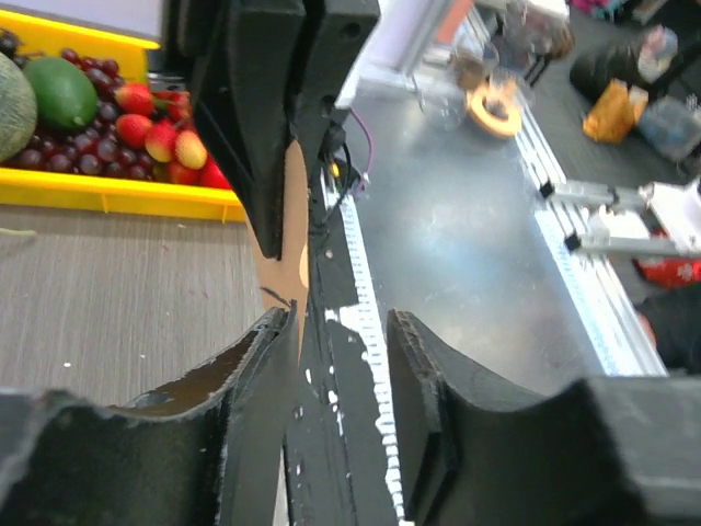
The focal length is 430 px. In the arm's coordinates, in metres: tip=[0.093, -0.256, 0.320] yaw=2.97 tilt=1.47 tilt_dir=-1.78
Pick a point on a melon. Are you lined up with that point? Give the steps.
Melon: pixel (18, 101)
Going straight down, the gripper lands at: (242, 461)
Gap right in the picture ≈ -0.247 m
Gap up in the picture ≈ 0.269 m
Picture right, in the arm's axes = (cos(yaw), sin(yaw)) = (cos(2.97), sin(2.97)) = (-0.985, 0.171)
Picture up, in the arm's axes = (-sin(yaw), cos(yaw)) = (-0.171, -0.985)
Move = gap right × picture right + gap up × picture up = -0.247 × (-0.985, 0.171) + 0.269 × (-0.171, -0.985) = (0.197, -0.307) m
Goal = tip + move = (0.093, -0.256) + (0.197, -0.307) = (0.290, -0.563) m
Distance to move = √(0.197² + (-0.307)²) = 0.365 m
Lined up (within 0.02 m)? 0.365 ≥ 0.02, so no
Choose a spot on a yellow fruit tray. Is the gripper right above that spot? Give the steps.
Yellow fruit tray: pixel (27, 189)
Going straight down, the gripper lands at: (242, 461)
Gap right in the picture ≈ -0.243 m
Gap up in the picture ≈ 0.229 m
Picture right, in the arm's axes = (cos(yaw), sin(yaw)) = (cos(2.97), sin(2.97)) = (-0.985, 0.171)
Picture up, in the arm's axes = (-sin(yaw), cos(yaw)) = (-0.171, -0.985)
Move = gap right × picture right + gap up × picture up = -0.243 × (-0.985, 0.171) + 0.229 × (-0.171, -0.985) = (0.200, -0.267) m
Goal = tip + move = (0.093, -0.256) + (0.200, -0.267) = (0.293, -0.523) m
Distance to move = √(0.200² + (-0.267)²) = 0.334 m
Lined up (within 0.02 m)? 0.334 ≥ 0.02, so no
